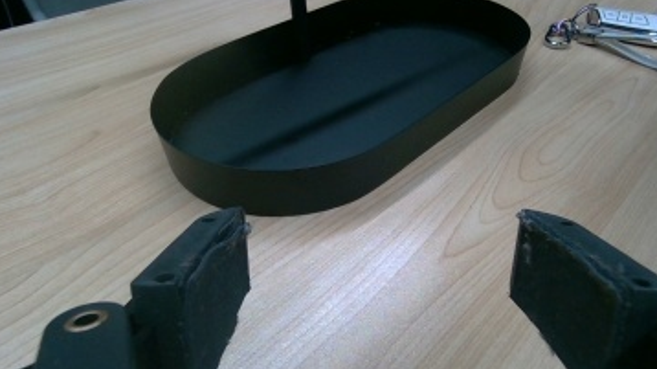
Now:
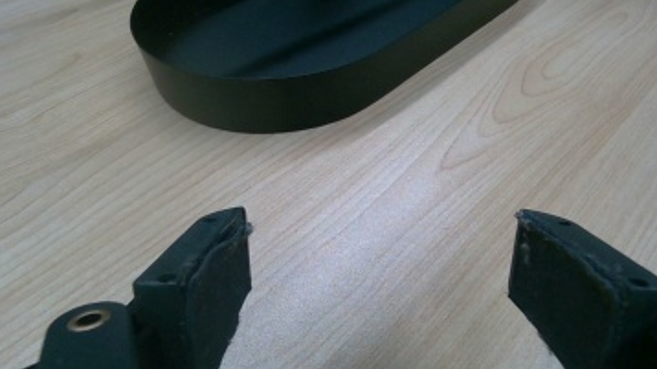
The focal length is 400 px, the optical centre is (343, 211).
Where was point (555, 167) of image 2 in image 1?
hidden
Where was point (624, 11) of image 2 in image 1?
[611, 99]
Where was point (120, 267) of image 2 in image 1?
hidden
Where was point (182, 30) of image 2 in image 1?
[197, 110]
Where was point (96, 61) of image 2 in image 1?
[113, 138]
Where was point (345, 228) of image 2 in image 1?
[352, 318]
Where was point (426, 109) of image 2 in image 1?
[429, 193]
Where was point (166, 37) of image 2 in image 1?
[181, 117]
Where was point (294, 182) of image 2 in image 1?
[302, 268]
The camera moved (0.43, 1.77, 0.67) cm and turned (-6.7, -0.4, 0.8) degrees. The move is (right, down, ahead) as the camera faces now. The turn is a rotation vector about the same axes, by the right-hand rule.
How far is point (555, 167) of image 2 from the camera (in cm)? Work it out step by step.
Match in image 1: hidden, so can't triangulate
Depth by eye ~ 17.9 cm
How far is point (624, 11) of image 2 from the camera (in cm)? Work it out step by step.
Match in image 1: (611, 99)
Lens distortion: small
Corrected for the turn = (611, 99) rotated by (6.7, 0.4, -0.8) degrees = (624, 42)
Disparity in y = 42 - 11 = 31 px
Pixels from centre = 42 - 211 = -169 px
Depth = (focal length * move down - pixels from centre * move ahead) / disparity = (400 * 1.77 - (-169) * 0.67) / 31 = (708 - (-113.23)) / 31 = 821.23 / 31 = 26.5 cm
